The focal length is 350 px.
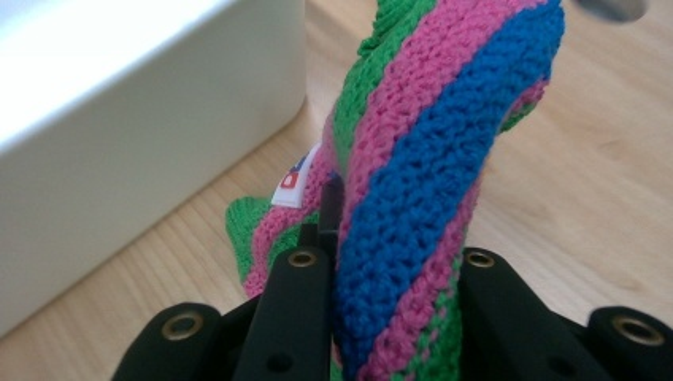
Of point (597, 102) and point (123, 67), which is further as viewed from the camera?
point (597, 102)

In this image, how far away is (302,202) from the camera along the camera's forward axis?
0.117 m

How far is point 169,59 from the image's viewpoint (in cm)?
10.7

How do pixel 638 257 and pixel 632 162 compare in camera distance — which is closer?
pixel 638 257

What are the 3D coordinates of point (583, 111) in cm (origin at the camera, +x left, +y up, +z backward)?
(-14.4, 4.6, -20.0)

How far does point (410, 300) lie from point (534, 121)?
0.178m

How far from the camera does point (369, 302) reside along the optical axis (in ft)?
0.215

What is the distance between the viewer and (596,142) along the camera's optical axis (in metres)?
0.192

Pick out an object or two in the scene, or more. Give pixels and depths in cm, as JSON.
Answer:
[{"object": "small white label", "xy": [291, 181], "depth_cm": 12.5}]

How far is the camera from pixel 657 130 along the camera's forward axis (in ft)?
0.639

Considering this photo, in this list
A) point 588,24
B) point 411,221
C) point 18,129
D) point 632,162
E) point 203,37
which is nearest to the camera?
point 411,221

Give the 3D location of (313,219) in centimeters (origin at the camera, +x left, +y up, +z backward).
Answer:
(0.7, -1.0, -11.1)

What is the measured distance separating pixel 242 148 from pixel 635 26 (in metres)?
0.266

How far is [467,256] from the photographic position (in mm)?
78

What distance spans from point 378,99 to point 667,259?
186 mm

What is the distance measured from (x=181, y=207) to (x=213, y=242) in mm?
26

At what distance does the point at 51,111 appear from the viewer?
9.3 cm

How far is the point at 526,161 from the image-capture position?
0.187 m
